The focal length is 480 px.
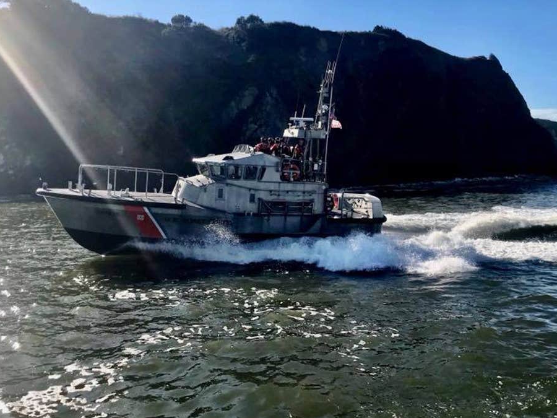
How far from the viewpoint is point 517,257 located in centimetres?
2008

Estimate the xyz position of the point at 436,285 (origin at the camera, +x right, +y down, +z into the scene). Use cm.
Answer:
(531, 257, 1624)

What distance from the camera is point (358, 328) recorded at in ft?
40.4

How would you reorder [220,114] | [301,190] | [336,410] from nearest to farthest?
[336,410]
[301,190]
[220,114]

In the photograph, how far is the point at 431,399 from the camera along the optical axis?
29.1ft

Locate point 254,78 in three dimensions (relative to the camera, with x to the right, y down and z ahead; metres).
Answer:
(-3.15, -17.16, 63.56)

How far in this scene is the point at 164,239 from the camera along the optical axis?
19396 mm

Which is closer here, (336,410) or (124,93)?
(336,410)

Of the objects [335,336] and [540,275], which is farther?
[540,275]

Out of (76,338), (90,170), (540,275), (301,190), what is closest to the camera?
(76,338)

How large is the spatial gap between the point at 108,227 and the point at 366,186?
44559mm

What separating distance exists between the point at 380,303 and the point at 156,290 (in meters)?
7.03

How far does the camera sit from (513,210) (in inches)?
1349

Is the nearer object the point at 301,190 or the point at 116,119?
the point at 301,190

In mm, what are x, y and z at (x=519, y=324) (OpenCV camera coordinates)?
(6319, 3017, 12618)

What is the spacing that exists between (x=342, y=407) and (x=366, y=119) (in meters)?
65.8

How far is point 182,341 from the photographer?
11.3 m

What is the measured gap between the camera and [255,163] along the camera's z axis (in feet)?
67.3

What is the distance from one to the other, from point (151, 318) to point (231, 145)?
1873 inches

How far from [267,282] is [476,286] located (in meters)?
7.04

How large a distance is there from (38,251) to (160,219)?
626 centimetres

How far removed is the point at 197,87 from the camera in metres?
61.7

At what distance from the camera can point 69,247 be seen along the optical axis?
2203 centimetres
